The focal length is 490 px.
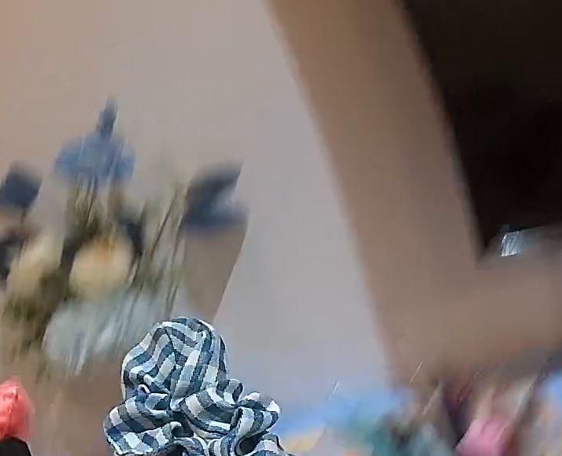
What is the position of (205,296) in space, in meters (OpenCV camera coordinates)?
(-0.076, 0.069, 0.488)

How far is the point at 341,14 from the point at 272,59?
0.250 feet

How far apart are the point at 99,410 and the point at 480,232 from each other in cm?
46.5

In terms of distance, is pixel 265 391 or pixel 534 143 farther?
pixel 265 391

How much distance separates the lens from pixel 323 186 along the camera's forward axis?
0.46 meters

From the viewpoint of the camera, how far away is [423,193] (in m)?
0.45

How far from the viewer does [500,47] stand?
1.057 ft

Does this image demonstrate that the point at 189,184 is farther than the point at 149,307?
Yes

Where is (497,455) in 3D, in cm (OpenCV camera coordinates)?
(10.9, 10.3, 20.2)

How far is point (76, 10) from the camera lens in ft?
1.39

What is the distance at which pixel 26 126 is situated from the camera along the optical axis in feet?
1.48

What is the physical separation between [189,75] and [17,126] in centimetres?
18.6

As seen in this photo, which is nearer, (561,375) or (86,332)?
(86,332)

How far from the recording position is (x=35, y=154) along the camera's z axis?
0.46m

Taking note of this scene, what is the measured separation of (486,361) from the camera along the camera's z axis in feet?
1.59

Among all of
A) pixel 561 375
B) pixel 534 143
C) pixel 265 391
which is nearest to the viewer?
pixel 534 143

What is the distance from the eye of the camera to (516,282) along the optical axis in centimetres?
46.4

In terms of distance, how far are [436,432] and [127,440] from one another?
165 millimetres

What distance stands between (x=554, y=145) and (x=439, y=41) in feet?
0.38

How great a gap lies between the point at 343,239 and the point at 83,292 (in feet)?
0.79

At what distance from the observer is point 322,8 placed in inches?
16.40

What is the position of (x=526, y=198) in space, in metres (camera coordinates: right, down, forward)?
(0.188, -0.035, 0.345)

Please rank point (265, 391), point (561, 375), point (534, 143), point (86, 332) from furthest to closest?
point (265, 391), point (561, 375), point (86, 332), point (534, 143)
